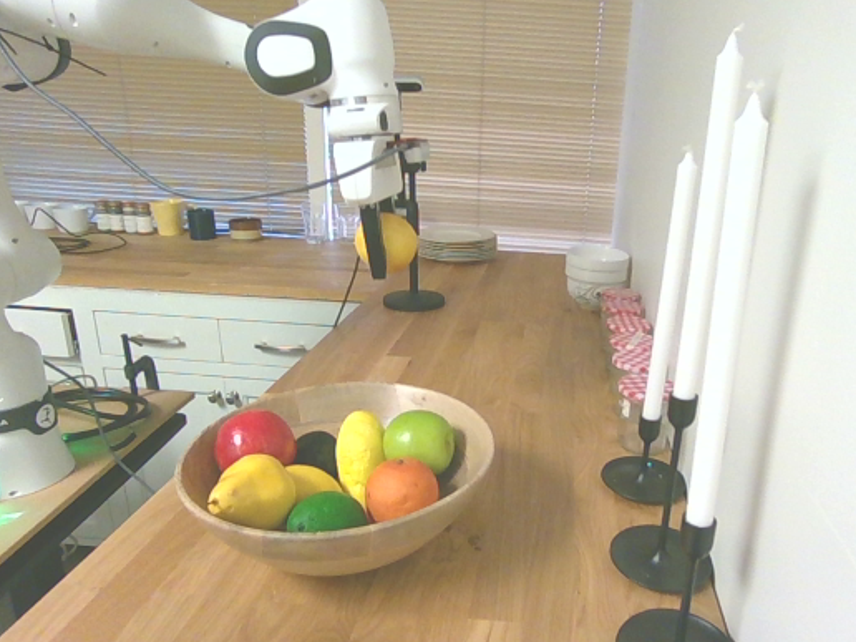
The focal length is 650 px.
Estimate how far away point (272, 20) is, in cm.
76.1
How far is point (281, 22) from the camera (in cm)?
75.8
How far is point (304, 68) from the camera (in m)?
0.761
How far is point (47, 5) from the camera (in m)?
0.752
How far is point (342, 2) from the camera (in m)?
0.755
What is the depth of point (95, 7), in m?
0.754
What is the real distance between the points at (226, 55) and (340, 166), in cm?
29.1
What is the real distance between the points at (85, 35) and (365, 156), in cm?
38.0
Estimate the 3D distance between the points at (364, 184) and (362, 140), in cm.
5.2
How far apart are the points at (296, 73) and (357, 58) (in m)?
0.074
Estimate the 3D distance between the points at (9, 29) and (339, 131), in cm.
42.7
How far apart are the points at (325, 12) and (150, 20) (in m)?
0.229
